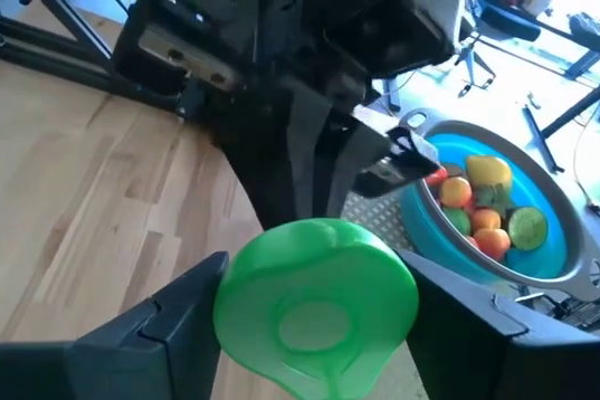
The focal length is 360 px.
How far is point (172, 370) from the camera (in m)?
0.061
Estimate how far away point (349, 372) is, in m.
0.092
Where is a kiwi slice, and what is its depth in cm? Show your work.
Location: (527, 228)
Edge pixels: (527, 207), (527, 250)
Size in pixels = 250 - 207 = 43 px
Actual size ≈ 4.7 cm
Distance from the camera = focal length · actual size / size in pixels = 360 · 4.7 / 43 = 39.3 cm
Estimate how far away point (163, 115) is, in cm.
58.4
